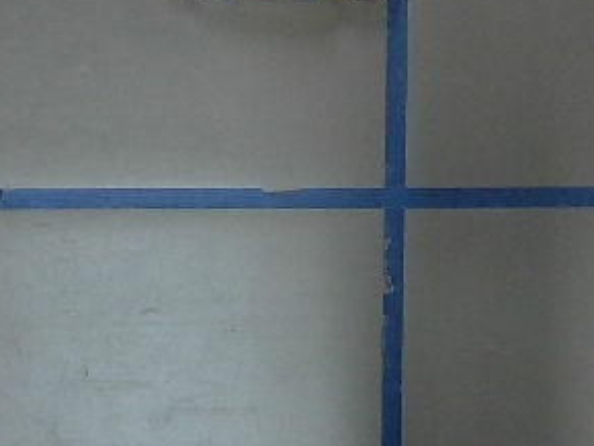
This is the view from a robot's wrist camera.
Question: Camera-to-point 560,418 range?
Answer: The camera is 18.4 inches from point 560,418.

Question: How far is point 173,279 from me, looking through this camera?
Answer: Its depth is about 18.3 inches.

Question: Estimate the real-world distance between point 293,154 and point 173,279.
Answer: The distance is about 3.3 inches.

Question: Where along the depth axis is point 482,201, counting from the camera?
Answer: The camera is 18.2 inches from point 482,201.

Question: Work out how far point 209,172 is from the camera's viewpoint.
Answer: 18.2 inches from the camera.

Question: What is the distance between the camera and point 433,97?
Answer: 18.1 inches from the camera.

